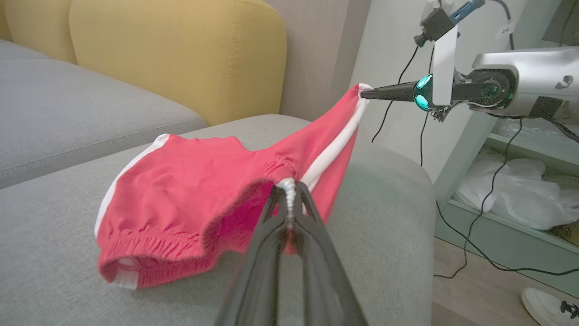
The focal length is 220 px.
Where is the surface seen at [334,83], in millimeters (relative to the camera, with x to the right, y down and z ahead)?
(169, -345, 845)

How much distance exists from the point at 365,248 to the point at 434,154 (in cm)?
90.3

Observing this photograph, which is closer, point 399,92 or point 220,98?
point 399,92

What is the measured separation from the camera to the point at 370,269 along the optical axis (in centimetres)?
25.1

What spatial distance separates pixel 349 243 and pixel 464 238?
818 millimetres

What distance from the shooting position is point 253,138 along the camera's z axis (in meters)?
0.48

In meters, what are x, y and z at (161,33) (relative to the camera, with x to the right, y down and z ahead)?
(-0.423, -0.463, 0.707)

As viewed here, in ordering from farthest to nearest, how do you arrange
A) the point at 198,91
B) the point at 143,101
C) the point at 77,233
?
the point at 198,91 → the point at 143,101 → the point at 77,233

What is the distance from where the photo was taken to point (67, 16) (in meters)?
1.02

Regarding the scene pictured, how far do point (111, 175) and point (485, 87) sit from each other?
479 mm

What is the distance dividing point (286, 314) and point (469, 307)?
733mm

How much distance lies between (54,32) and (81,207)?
156.8 cm

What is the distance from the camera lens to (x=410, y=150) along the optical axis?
1012mm

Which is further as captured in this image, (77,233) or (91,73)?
(91,73)

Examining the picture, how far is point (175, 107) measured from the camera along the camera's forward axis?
65.8 centimetres

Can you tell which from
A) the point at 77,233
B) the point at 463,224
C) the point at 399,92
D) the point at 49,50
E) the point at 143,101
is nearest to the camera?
the point at 77,233

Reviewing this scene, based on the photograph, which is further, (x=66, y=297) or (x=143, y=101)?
(x=143, y=101)

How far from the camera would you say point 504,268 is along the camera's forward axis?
2.566ft

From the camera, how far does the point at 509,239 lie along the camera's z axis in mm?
759

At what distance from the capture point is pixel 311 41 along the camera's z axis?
0.79 metres

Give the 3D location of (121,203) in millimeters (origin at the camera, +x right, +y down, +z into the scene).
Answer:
(-152, 28, 195)

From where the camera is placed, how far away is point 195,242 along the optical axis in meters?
0.16

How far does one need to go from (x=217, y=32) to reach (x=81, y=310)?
2.220 ft
